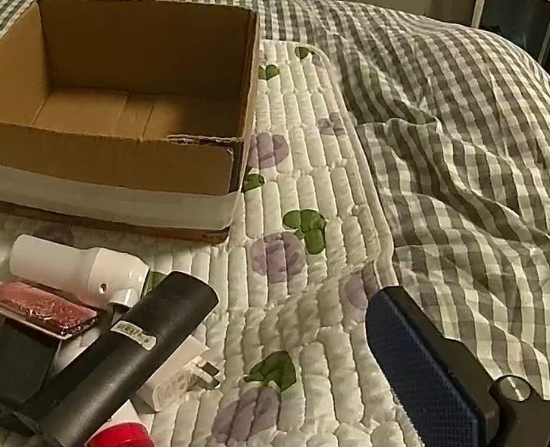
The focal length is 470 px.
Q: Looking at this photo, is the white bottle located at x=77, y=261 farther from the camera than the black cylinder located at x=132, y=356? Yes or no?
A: yes
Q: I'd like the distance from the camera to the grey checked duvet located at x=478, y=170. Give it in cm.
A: Estimated at 34.2 cm.
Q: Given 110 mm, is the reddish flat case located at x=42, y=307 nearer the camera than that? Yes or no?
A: no
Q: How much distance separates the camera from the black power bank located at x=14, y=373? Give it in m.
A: It's about 0.228 m away.
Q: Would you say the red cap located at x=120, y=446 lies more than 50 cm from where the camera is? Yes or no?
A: no
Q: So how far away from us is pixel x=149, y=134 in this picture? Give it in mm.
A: Its depth is about 433 mm.
